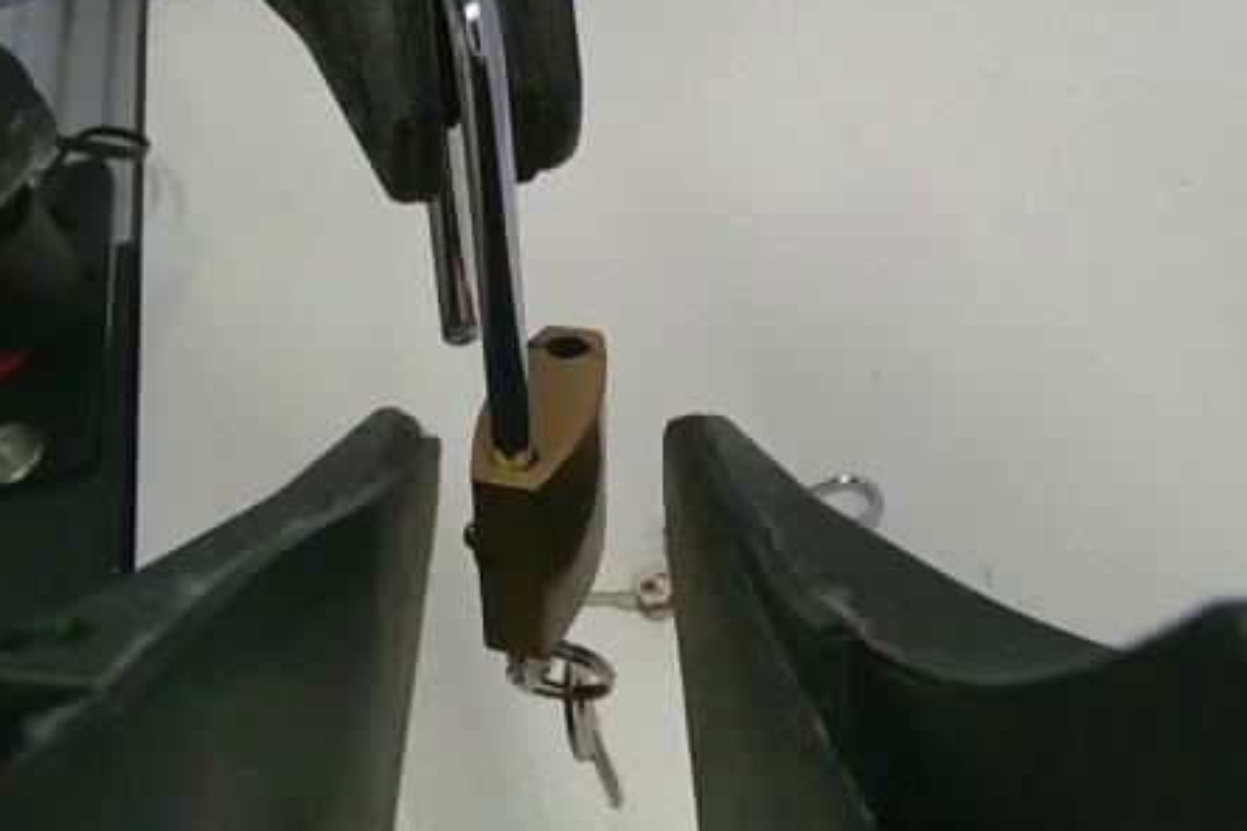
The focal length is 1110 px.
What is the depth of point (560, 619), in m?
0.128
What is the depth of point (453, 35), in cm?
9.7
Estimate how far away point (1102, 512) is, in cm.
38.8
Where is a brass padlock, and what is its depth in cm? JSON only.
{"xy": [537, 501], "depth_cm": 11.4}
